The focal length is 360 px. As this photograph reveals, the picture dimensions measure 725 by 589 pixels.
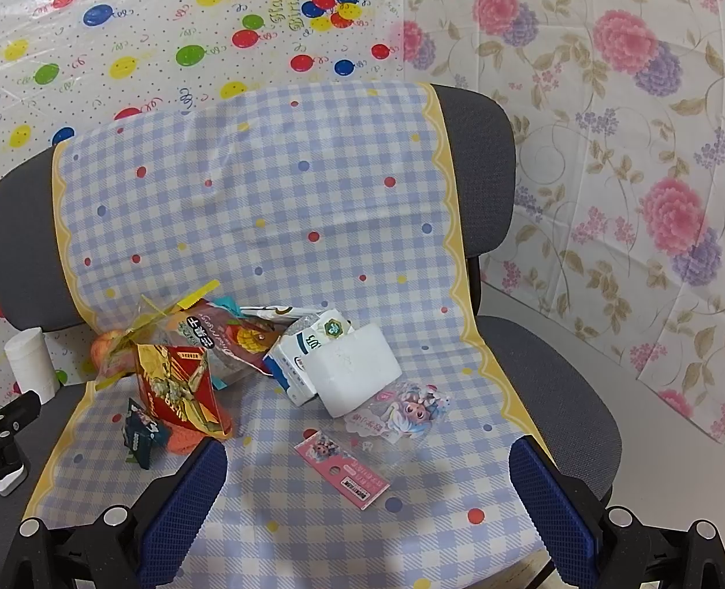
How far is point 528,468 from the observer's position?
0.087 m

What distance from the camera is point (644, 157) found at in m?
0.369

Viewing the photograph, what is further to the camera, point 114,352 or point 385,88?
point 385,88

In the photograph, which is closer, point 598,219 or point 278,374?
point 278,374

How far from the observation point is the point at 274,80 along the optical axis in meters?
0.589

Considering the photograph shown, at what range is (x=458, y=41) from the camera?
1.876 ft

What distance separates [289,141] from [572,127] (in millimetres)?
436

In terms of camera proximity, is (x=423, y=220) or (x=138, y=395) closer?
(x=138, y=395)

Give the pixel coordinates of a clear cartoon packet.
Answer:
(409,410)

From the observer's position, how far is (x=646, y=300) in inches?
16.70

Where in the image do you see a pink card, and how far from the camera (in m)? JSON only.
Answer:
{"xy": [342, 470], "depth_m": 0.293}

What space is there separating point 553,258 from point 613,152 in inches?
8.92

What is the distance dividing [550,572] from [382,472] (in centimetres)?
44.1

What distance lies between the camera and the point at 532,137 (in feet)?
1.734

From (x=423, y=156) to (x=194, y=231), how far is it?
0.323 meters

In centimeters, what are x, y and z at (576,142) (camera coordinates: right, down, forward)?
(33.9, -25.7, 46.2)

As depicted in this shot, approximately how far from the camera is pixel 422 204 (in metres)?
0.488

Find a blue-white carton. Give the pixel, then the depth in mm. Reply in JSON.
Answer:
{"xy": [293, 366], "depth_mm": 343}

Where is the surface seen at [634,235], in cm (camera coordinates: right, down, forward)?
(41.0, -10.5, 42.2)

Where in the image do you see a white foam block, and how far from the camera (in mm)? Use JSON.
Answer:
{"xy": [354, 369], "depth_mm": 351}

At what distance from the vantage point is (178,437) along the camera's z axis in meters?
0.293
